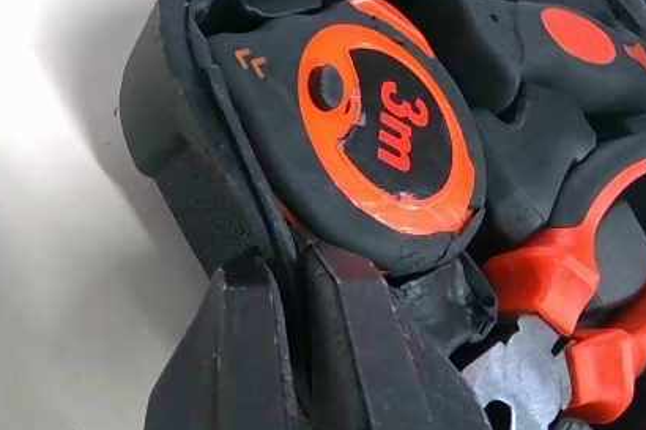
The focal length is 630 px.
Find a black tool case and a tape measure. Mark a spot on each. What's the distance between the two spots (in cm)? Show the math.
Black tool case: at (284, 374), depth ~ 6.9 cm
Tape measure: at (356, 122), depth ~ 11.3 cm
Offset across the image ~ 4.0 cm
Depth offset = 11.3 - 6.9 = 4.4 cm
Total distance = sqrt(offset across the image**2 + depth offset**2) = sqrt(4.0**2 + 4.4**2) = 5.9 cm
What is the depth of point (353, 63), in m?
0.118
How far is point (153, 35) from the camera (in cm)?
10.3
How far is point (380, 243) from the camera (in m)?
0.107
